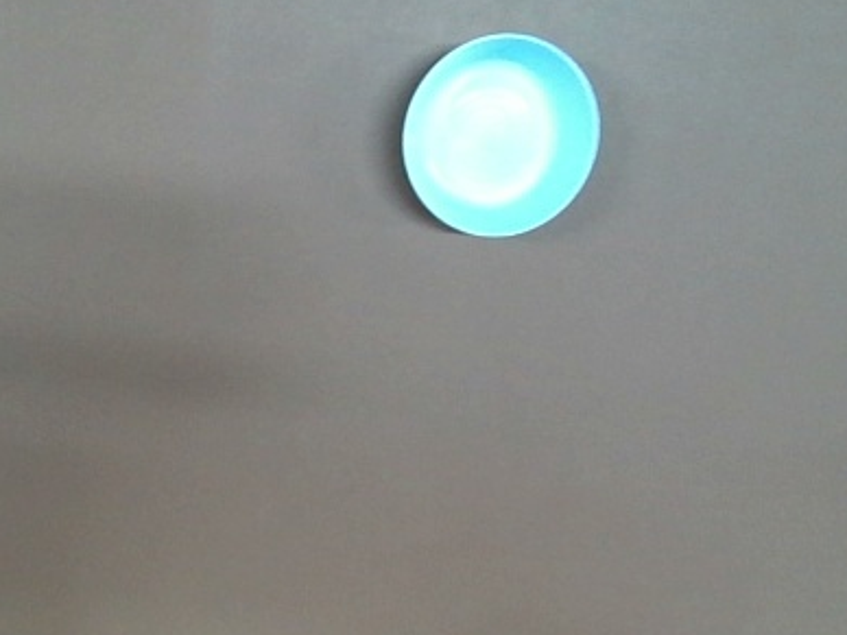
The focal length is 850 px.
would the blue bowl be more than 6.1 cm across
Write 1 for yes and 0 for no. 1
